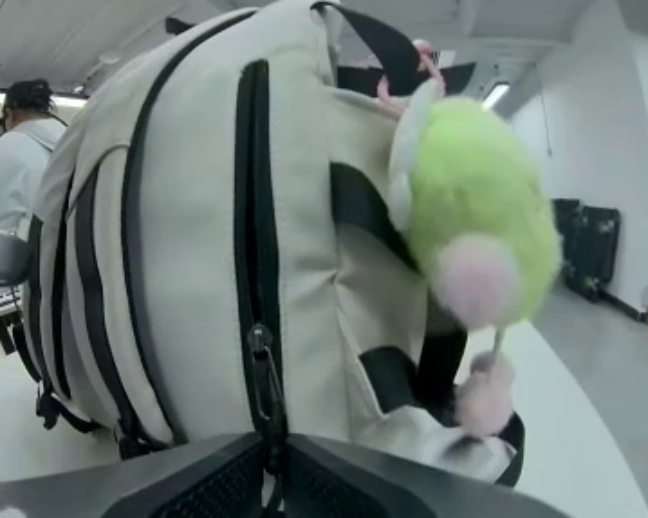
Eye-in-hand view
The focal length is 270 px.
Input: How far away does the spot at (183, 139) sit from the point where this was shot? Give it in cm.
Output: 10.4
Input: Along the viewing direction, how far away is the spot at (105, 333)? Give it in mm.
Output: 97
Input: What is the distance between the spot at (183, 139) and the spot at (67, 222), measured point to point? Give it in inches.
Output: 3.5
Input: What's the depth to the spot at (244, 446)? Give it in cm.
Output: 8.1
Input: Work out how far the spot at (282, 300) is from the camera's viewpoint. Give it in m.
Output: 0.100
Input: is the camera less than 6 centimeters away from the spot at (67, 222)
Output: no
